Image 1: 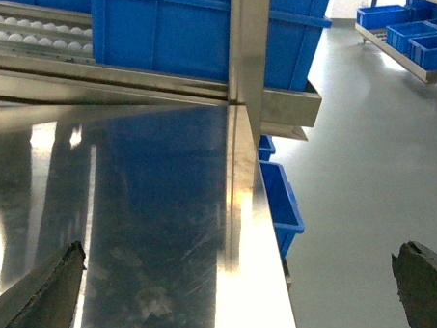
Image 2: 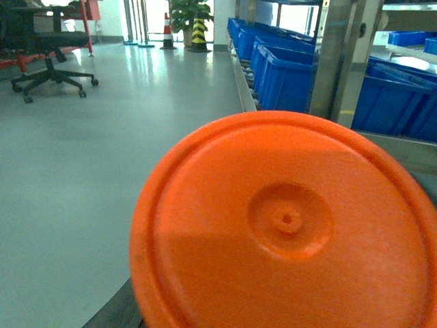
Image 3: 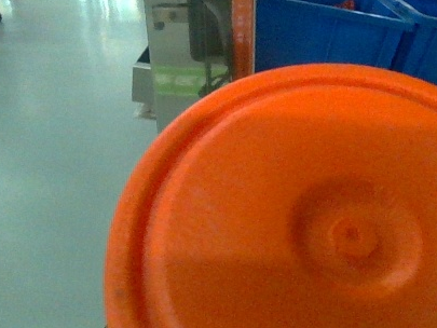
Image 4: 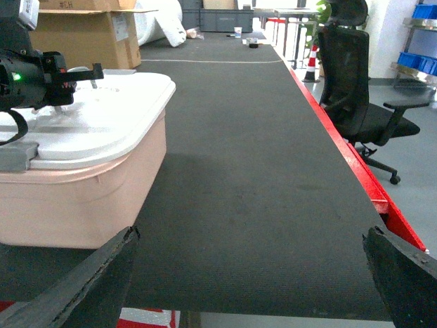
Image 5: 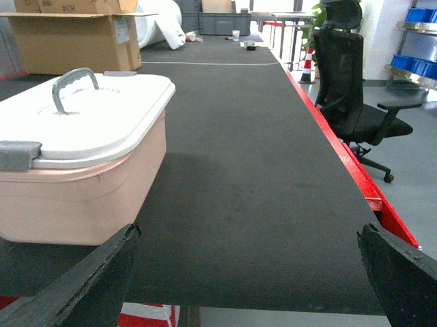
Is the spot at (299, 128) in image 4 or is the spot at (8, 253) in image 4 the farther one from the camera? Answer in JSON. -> {"result": "spot at (299, 128) in image 4"}
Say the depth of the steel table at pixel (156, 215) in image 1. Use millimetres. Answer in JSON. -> {"result_mm": 455}
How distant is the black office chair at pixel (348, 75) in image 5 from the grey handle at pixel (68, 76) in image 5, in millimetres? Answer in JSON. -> {"result_mm": 1482}
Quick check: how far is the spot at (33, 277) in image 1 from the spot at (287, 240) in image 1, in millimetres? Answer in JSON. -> {"result_mm": 1059}
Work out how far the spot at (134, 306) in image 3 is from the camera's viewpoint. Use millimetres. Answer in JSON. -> {"result_mm": 70}
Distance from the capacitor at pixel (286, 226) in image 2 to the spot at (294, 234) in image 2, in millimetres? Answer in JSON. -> {"result_mm": 3}
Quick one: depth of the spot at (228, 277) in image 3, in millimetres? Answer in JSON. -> {"result_mm": 72}
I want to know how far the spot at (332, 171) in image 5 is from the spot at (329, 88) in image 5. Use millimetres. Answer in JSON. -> {"result_mm": 1380}
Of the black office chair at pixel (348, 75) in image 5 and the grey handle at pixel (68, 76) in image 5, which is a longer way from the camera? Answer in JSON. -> {"result": "black office chair"}
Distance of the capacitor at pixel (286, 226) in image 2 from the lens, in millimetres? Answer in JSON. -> {"result_mm": 74}
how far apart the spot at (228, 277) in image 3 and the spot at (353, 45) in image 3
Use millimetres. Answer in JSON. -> {"result_mm": 807}
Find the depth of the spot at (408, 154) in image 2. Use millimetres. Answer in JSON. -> {"result_mm": 865}
